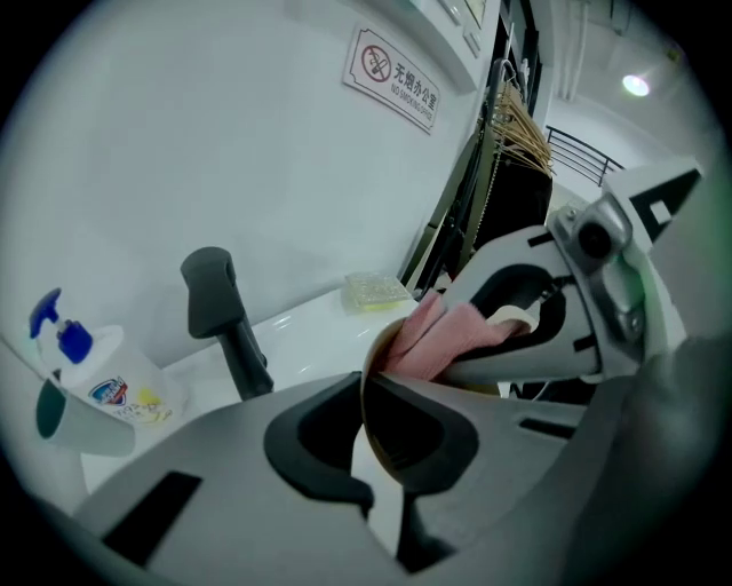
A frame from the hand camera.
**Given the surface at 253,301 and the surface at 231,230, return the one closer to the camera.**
surface at 231,230

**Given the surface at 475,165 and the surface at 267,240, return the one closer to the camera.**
surface at 267,240

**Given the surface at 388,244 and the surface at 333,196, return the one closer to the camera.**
surface at 333,196

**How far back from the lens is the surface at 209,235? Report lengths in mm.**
168

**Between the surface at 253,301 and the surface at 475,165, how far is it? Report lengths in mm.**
630

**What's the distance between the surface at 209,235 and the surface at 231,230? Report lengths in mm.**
29

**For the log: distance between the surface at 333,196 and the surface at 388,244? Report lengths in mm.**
214

